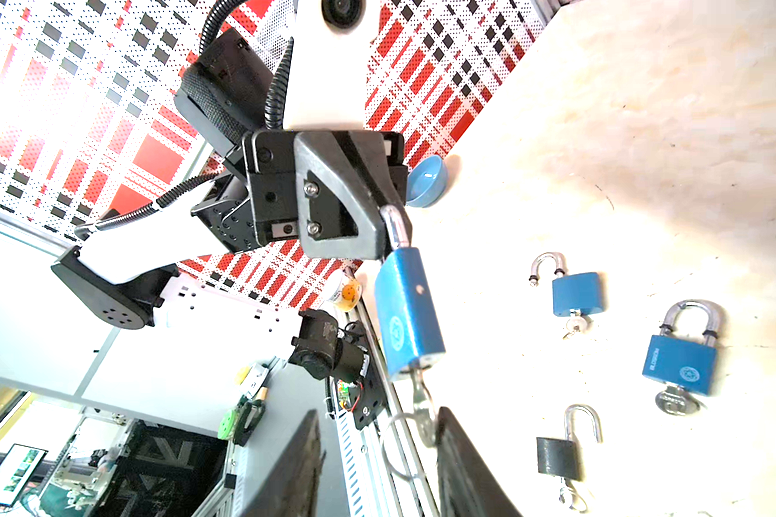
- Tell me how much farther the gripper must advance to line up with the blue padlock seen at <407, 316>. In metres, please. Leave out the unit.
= 0.015
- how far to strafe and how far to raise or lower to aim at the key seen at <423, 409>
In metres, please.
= right: 0.016, then up: 0.009
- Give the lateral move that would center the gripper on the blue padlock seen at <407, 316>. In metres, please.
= right: 0.012
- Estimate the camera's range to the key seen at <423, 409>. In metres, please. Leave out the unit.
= 0.090
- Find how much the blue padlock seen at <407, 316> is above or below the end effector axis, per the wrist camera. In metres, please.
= up: 0.030
